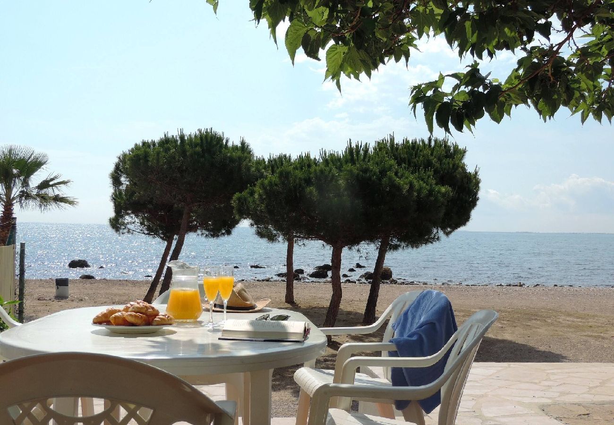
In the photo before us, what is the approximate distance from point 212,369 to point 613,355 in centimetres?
711

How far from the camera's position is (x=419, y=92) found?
2377mm

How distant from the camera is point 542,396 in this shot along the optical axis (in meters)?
4.45

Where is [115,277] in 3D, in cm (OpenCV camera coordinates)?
(-1163, 397, 3472)

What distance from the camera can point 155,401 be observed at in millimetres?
1121

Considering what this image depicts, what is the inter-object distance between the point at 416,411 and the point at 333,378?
0.38m

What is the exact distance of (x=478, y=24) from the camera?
1.91 metres

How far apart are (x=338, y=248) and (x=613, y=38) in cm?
661

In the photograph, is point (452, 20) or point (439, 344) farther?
point (439, 344)

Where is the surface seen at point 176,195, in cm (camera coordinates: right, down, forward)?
(-272, -35, 1191)

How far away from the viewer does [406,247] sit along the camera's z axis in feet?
33.6

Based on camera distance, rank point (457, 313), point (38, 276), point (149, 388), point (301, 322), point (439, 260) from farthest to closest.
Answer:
point (439, 260) > point (38, 276) > point (457, 313) > point (301, 322) > point (149, 388)

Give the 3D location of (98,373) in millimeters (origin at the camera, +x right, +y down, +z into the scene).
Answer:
(-400, 308, 1094)

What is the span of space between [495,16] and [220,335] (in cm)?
148

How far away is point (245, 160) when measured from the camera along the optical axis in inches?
460

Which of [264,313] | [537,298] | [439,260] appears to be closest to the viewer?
[264,313]

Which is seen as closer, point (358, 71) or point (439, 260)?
point (358, 71)

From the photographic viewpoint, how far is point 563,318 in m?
11.3

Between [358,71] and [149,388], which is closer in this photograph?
[149,388]

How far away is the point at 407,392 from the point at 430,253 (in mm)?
67230

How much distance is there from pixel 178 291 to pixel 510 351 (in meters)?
6.59

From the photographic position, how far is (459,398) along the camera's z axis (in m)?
2.14

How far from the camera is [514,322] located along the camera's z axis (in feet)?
35.0
